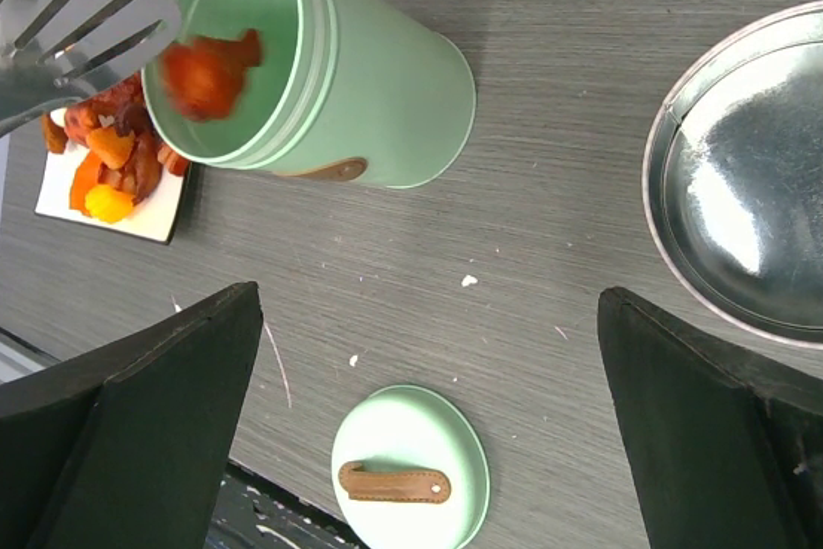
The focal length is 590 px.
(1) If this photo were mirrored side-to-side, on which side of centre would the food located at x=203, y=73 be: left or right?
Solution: right
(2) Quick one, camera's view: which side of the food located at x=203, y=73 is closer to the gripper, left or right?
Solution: right
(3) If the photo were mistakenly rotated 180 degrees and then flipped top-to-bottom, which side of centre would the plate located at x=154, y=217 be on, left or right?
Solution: right
